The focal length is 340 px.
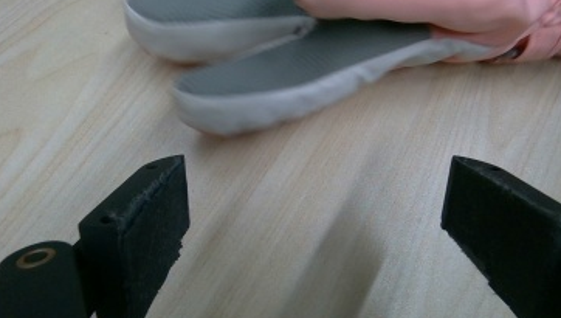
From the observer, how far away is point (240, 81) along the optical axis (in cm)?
12.5

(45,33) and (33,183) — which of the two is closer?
(33,183)

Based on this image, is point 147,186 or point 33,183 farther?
point 33,183

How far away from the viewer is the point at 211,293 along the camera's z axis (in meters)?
0.117

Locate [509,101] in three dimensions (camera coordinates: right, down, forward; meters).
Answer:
(0.108, -0.027, 0.156)

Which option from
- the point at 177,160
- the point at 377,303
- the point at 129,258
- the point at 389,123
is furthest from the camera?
the point at 389,123

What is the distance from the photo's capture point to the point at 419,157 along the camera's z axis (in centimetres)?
14.2

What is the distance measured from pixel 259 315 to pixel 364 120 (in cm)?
8.8

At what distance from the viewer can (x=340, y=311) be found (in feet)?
0.389

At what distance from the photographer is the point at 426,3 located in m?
0.117

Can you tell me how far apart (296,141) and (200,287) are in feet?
0.216

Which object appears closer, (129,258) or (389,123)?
(129,258)

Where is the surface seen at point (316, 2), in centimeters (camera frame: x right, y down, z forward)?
(1.2, -5.3, 11.3)

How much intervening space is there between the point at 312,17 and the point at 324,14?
1.6 centimetres

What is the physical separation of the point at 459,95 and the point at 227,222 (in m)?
0.120

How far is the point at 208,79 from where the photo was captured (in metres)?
0.125

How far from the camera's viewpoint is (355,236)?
0.128 meters

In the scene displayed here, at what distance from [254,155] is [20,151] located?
8.9 centimetres

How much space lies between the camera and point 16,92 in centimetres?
13.6

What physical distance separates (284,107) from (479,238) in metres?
0.076

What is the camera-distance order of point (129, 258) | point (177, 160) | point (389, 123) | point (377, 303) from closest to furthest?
point (129, 258), point (177, 160), point (377, 303), point (389, 123)

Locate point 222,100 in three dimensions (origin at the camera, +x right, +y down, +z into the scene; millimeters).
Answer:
(-21, -21, 121)

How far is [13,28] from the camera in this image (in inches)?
5.75
